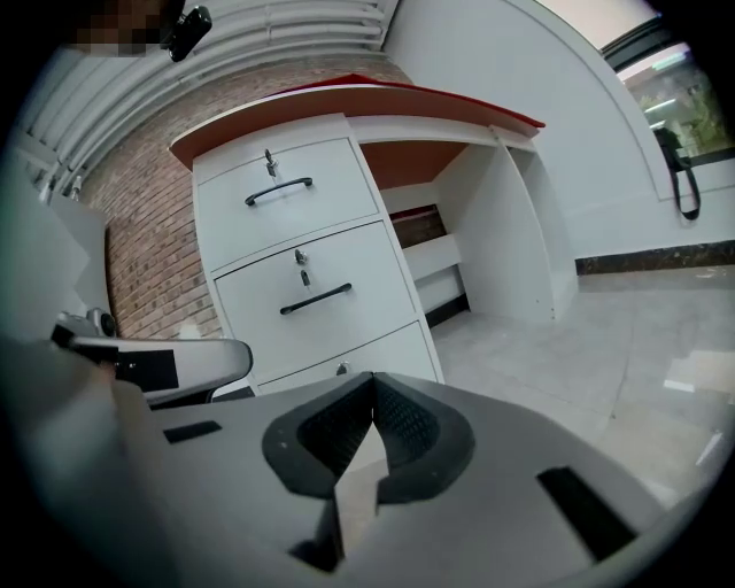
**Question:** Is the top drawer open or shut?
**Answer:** Shut

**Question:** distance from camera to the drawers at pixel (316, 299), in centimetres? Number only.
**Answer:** 24.7

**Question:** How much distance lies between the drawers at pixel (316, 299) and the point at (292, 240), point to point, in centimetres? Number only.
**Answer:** 10.1

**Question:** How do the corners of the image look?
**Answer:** Dark, with heavy vignetting

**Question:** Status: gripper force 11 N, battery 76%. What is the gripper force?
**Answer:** The gripper force is 11 N.

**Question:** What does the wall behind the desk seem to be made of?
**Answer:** Brick

